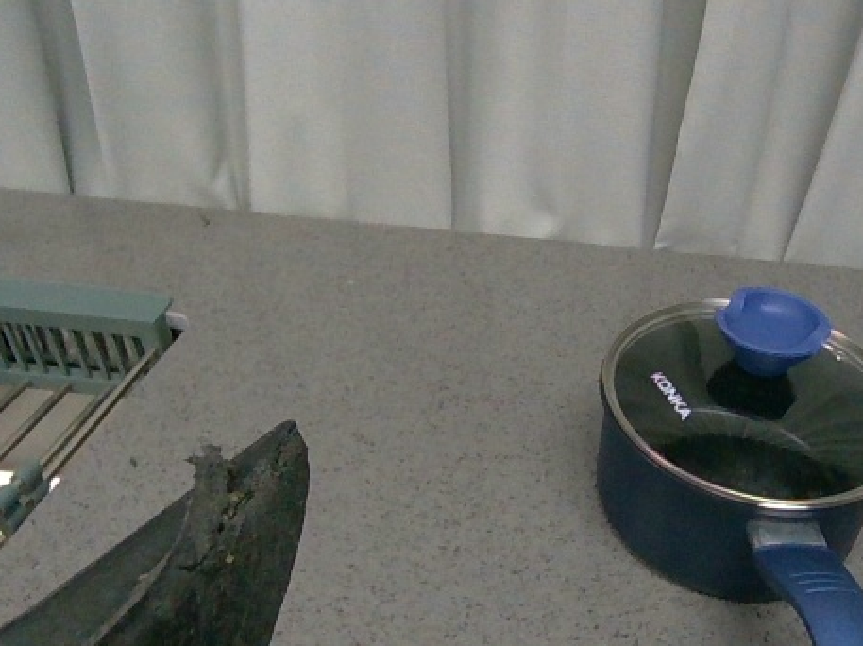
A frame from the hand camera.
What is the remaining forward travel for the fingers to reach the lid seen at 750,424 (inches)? Something like 9.1 in.
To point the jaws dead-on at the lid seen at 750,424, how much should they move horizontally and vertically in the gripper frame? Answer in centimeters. You'd move 9.6 cm right and 18.0 cm down.
